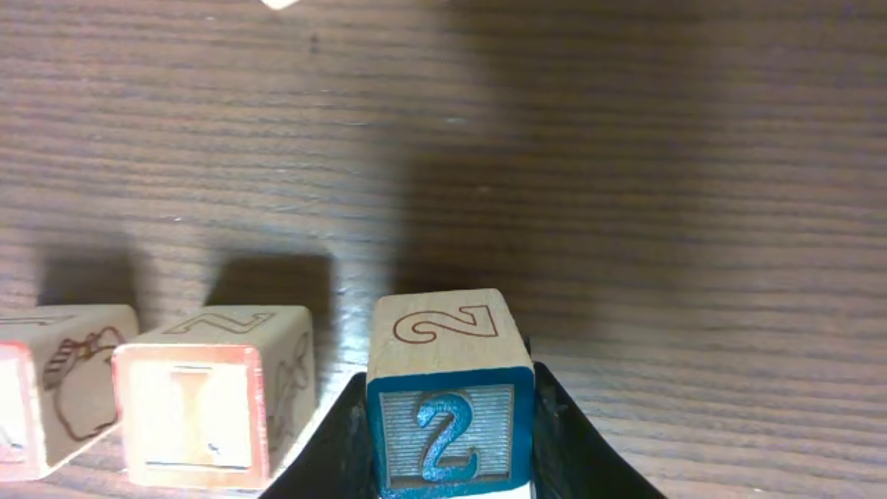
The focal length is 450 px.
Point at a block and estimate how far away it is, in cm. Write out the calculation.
Position in the image: (451, 380)
Edges: (367, 393), (532, 393)
Apparent size = 532 - 367 = 165 px
Physical size: about 2.9 cm
Distance = focal length * physical size / apparent size = 450 * 2.9 / 165 = 7.9 cm
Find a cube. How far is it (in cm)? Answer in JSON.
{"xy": [60, 340], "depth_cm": 9.7}
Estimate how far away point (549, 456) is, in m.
0.071
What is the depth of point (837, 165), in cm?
10.3
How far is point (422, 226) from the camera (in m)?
0.112
